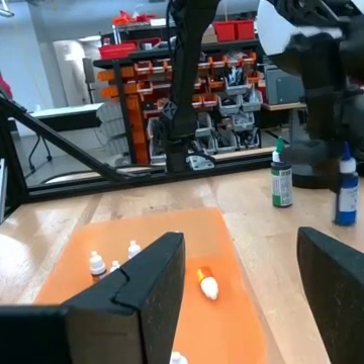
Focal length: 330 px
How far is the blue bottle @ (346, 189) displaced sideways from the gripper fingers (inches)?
7.3 in to the right

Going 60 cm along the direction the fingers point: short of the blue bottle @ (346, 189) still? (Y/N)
N

